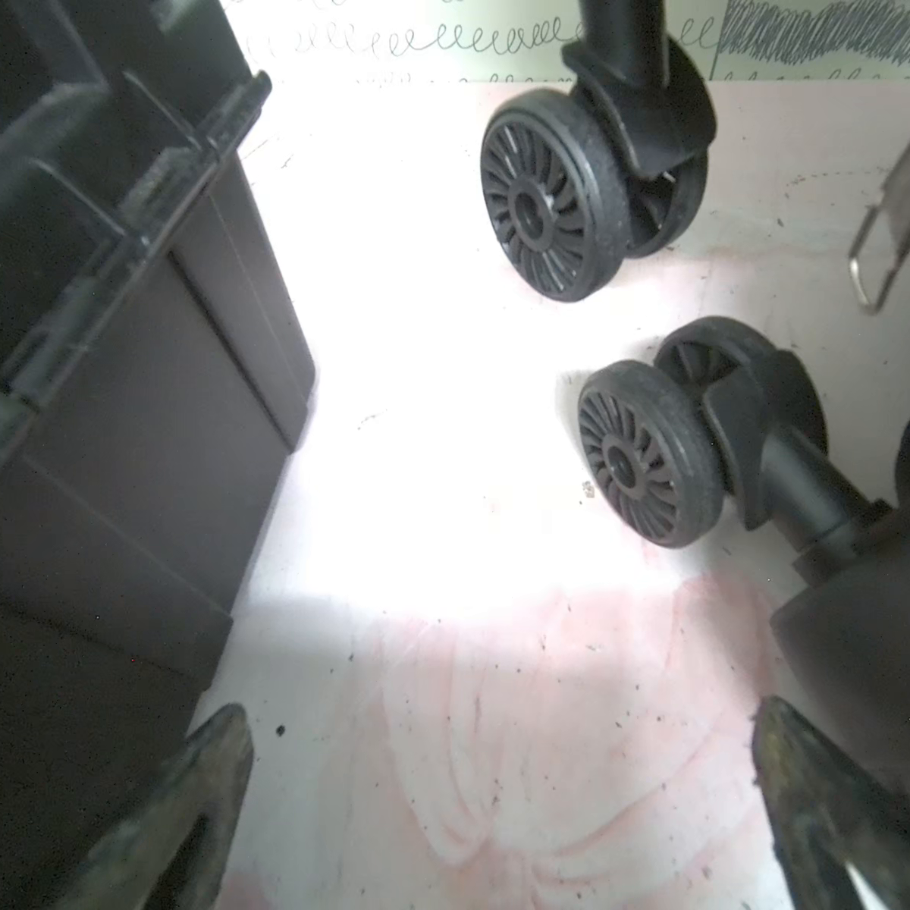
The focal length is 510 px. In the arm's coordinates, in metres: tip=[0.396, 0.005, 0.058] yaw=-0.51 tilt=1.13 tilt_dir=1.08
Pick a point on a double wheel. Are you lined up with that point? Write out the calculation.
Double wheel: pixel (651, 453)
Spot straight below the gripper: (513, 766)
Error right in the image ~ 0.037 m
Error up in the image ~ 0.059 m
Image right, in the arm's axes = (cos(yaw), sin(yaw)) = (cos(-0.51), sin(-0.51)) = (0.873, -0.488)
Image up, in the arm's axes = (-sin(yaw), cos(yaw)) = (0.488, 0.873)
Move = error right * image right + error up * image up = 0.037 * (0.873, -0.488) + 0.059 * (0.488, 0.873) = (0.061, 0.033) m
Goal = tip + move = (0.396, 0.005) + (0.061, 0.033) = (0.457, 0.038) m
Length of the move = sqrt(0.061**2 + 0.033**2) = 0.069 m
Lined up (within 0.02 m)? 0.069 >= 0.02, so no
